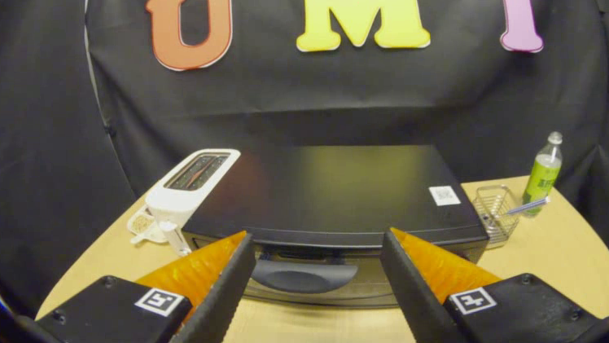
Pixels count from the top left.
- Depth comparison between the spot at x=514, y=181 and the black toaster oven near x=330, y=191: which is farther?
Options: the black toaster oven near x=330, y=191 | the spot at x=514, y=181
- the spot at x=514, y=181
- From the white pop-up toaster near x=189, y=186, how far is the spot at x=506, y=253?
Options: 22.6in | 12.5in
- 22.6in
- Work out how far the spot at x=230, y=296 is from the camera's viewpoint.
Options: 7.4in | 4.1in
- 4.1in
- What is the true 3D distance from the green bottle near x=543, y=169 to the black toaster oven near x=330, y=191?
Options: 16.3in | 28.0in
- 16.3in
